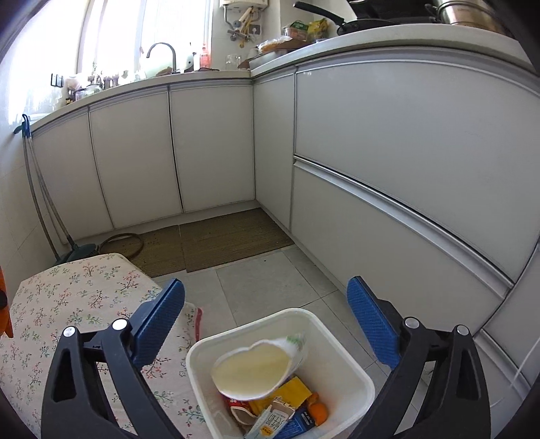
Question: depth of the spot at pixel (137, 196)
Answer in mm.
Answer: Around 871 mm.

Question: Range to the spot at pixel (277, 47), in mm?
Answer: Close to 637 mm.

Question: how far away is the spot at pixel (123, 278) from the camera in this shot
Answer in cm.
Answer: Roughly 39 cm.

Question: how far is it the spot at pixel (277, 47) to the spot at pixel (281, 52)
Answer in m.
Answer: ~0.04 m

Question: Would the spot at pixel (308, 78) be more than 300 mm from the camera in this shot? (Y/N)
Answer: Y

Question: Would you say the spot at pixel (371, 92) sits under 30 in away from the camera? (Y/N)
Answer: Y

